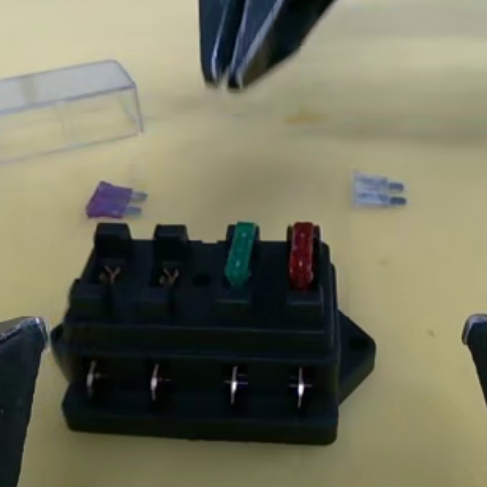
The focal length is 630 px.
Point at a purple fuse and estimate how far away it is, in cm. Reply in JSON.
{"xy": [111, 200], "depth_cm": 24.8}
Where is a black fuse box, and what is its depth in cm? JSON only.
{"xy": [177, 347], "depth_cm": 15.5}
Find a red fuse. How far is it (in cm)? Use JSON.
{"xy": [301, 250], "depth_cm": 16.0}
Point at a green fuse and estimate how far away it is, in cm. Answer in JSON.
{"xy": [237, 263], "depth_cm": 16.0}
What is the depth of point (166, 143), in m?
0.28
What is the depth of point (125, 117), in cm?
29.9
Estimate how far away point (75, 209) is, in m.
0.25
